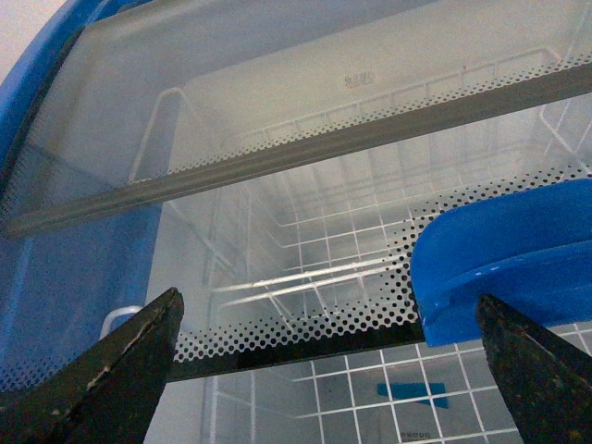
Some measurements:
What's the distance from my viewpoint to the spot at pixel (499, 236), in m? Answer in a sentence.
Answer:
The camera sees the spot at pixel (499, 236) at a depth of 0.103 m.
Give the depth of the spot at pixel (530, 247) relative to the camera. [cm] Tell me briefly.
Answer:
The spot at pixel (530, 247) sits 10.0 cm from the camera.
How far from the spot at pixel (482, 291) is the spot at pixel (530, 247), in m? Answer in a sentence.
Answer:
The segment joining the spot at pixel (530, 247) and the spot at pixel (482, 291) has a length of 0.017 m.
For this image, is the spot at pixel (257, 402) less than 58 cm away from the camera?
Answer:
yep
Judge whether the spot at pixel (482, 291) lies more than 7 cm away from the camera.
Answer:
yep
